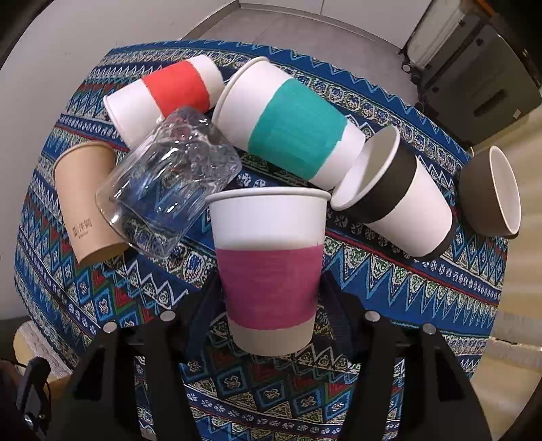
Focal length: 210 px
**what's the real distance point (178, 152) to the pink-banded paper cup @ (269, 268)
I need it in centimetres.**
8.2

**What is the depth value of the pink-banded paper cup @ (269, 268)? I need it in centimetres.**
9.5

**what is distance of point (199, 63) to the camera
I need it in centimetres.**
12.2

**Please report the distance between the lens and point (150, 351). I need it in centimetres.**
5.3

